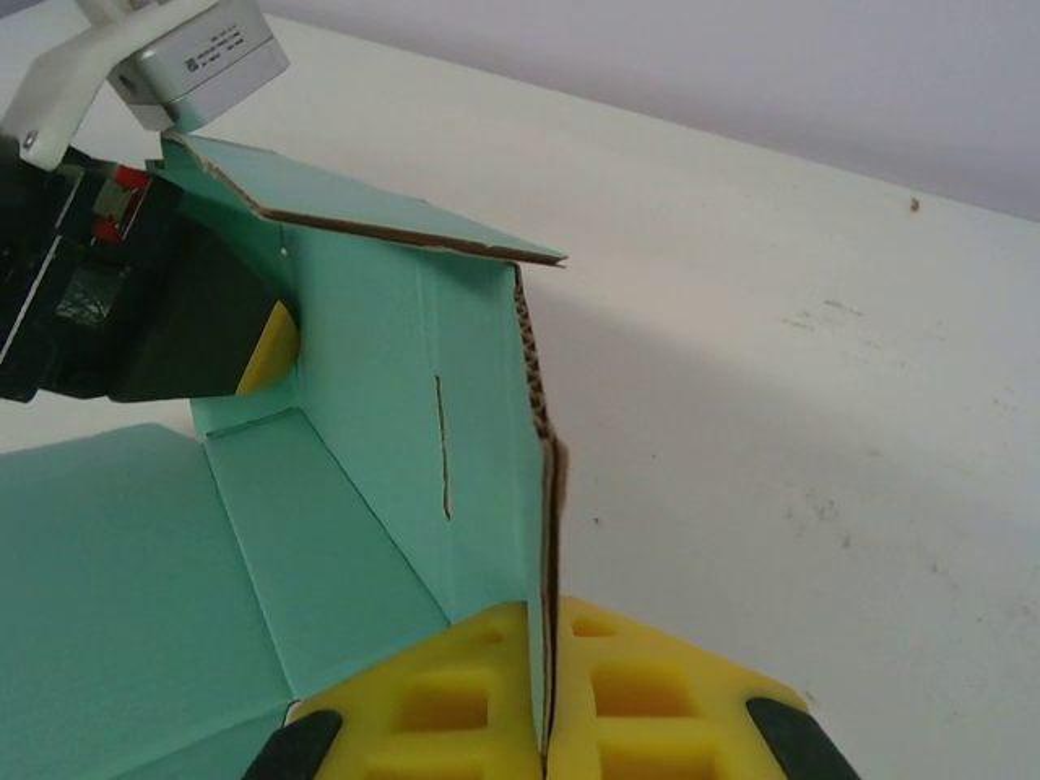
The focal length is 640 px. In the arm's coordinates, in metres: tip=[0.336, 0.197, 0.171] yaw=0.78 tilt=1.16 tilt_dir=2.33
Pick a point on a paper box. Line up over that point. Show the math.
Paper box: at (192, 585)
Spot straight below the gripper: below the picture
Offset right in the picture ~ -0.116 m
Offset up in the picture ~ 0.061 m
Picture right, in the arm's axes = (cos(yaw), sin(yaw)) = (cos(0.78), sin(0.78)) = (0.711, 0.703)
Picture up, in the arm's axes = (-sin(yaw), cos(yaw)) = (-0.703, 0.711)
Move = offset right * picture right + offset up * picture up = -0.116 * (0.711, 0.703) + 0.061 * (-0.703, 0.711) = (-0.125, -0.038) m
Goal = tip + move = (0.336, 0.197) + (-0.125, -0.038) = (0.211, 0.159) m
Distance to move = sqrt((-0.125)**2 + (-0.038)**2) = 0.131 m
Lined up before moving (within 0.02 m)? 0.131 >= 0.02, so no
